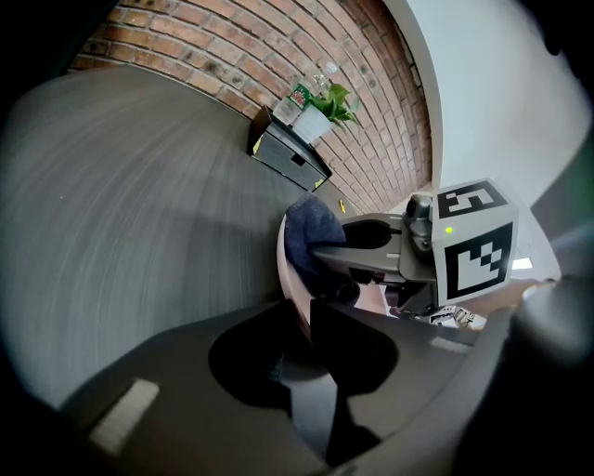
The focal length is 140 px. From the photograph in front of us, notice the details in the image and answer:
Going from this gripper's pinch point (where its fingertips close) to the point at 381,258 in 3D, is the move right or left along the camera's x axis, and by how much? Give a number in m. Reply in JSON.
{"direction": "right", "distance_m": 0.065}

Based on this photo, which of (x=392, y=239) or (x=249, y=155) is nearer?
(x=392, y=239)

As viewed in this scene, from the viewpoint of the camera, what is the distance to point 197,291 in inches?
3.39

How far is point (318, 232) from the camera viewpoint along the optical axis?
0.149 meters

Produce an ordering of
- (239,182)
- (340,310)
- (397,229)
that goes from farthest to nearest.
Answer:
1. (239,182)
2. (397,229)
3. (340,310)

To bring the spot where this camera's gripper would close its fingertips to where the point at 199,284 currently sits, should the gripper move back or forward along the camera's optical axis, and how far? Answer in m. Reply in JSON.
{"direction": "back", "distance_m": 0.020}

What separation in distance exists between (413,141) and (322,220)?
974 mm

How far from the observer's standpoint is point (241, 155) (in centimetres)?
23.6

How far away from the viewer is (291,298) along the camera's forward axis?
0.106m

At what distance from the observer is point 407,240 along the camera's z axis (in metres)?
0.112

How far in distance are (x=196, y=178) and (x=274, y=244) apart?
12.4 cm

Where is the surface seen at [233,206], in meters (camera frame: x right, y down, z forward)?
(-0.079, -0.031, 0.158)

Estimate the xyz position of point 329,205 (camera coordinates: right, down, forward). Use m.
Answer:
(0.105, -0.092, 0.463)

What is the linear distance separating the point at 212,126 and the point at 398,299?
0.413m

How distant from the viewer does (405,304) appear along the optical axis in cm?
10.2

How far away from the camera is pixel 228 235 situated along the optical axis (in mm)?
132

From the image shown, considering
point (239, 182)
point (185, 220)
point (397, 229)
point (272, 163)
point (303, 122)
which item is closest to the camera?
point (185, 220)

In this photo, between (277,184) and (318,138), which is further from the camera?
(318,138)

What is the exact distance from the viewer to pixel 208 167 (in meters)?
0.159

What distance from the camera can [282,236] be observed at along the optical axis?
133 mm

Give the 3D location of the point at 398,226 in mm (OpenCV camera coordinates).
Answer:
(110, -7, 135)

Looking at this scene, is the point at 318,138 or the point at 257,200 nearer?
the point at 257,200

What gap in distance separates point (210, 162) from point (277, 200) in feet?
0.398

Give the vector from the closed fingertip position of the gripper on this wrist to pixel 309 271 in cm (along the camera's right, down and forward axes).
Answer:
(0.4, -1.0, 4.6)

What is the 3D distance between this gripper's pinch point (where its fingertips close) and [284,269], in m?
0.031

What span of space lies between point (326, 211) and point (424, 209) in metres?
0.096

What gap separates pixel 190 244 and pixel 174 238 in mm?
14
